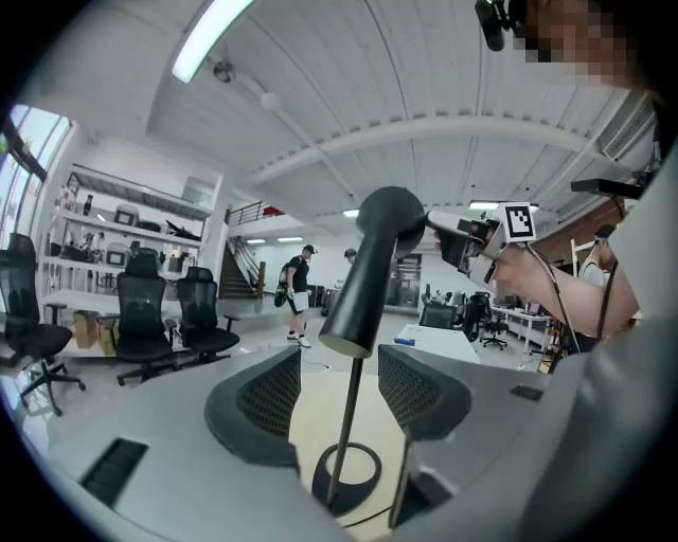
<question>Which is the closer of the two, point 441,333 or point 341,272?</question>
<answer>point 441,333</answer>
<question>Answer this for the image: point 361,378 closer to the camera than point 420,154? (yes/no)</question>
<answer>yes</answer>
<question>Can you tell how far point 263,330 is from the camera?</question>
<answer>about 2.87 m</answer>
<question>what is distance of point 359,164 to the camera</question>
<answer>about 2.06 m</answer>
